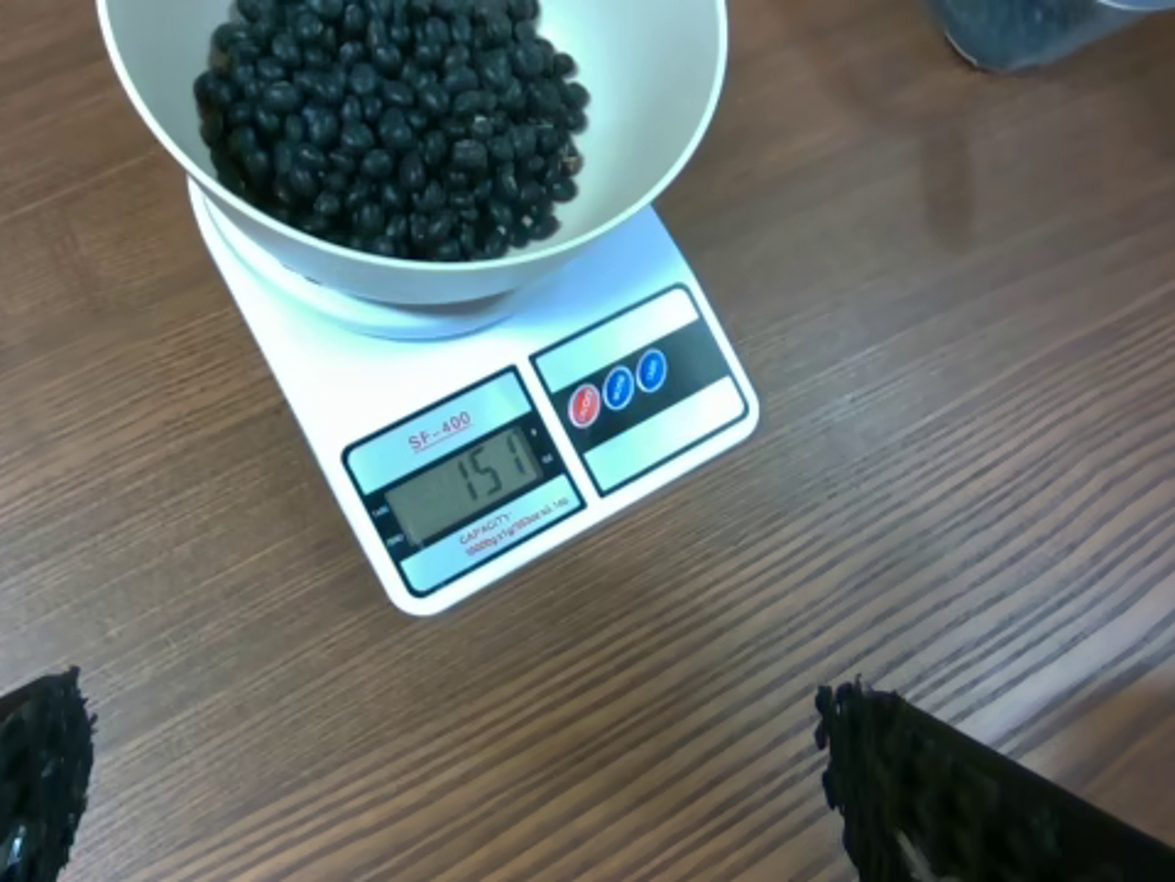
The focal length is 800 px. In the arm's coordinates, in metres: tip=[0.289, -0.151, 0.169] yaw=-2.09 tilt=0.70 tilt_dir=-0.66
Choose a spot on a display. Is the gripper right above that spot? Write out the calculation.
Display: at (483, 476)
Going straight down, the gripper lands at: (408, 666)
Error right in the image ≈ 0.023 m
Error up in the image ≈ 0.063 m
Image right, in the arm's axes = (cos(yaw), sin(yaw)) = (cos(-2.09), sin(-2.09)) = (-0.496, -0.868)
Image up, in the arm's axes = (-sin(yaw), cos(yaw)) = (0.868, -0.496)
Move = error right × image right + error up × image up = 0.023 × (-0.496, -0.868) + 0.063 × (0.868, -0.496) = (0.043, -0.051) m
Target = tip + move = (0.289, -0.151) + (0.043, -0.051) = (0.332, -0.202) m
Distance to move = √(0.043² + (-0.051)²) = 0.067 m
Lined up (within 0.02 m)? 0.067 ≥ 0.02, so no
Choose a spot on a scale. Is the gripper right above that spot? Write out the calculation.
Scale: at (505, 412)
Going straight down, the gripper lands at: (408, 666)
Error right in the image ≈ 0.030 m
Error up in the image ≈ 0.085 m
Image right, in the arm's axes = (cos(yaw), sin(yaw)) = (cos(-2.09), sin(-2.09)) = (-0.496, -0.868)
Image up, in the arm's axes = (-sin(yaw), cos(yaw)) = (0.868, -0.496)
Move = error right × image right + error up × image up = 0.030 × (-0.496, -0.868) + 0.085 × (0.868, -0.496) = (0.059, -0.068) m
Target = tip + move = (0.289, -0.151) + (0.059, -0.068) = (0.348, -0.219) m
Distance to move = √(0.059² + (-0.068)²) = 0.090 m
Lined up (within 0.02 m)? 0.090 ≥ 0.02, so no
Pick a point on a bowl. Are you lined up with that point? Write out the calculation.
Bowl: at (647, 47)
Going straight down, the gripper lands at: (408, 666)
Error right in the image ≈ 0.066 m
Error up in the image ≈ 0.192 m
Image right, in the arm's axes = (cos(yaw), sin(yaw)) = (cos(-2.09), sin(-2.09)) = (-0.496, -0.868)
Image up, in the arm's axes = (-sin(yaw), cos(yaw)) = (0.868, -0.496)
Move = error right × image right + error up × image up = 0.066 × (-0.496, -0.868) + 0.192 × (0.868, -0.496) = (0.134, -0.153) m
Target = tip + move = (0.289, -0.151) + (0.134, -0.153) = (0.423, -0.304) m
Distance to move = √(0.134² + (-0.153)²) = 0.203 m
Lined up (within 0.02 m)? 0.203 ≥ 0.02, so no
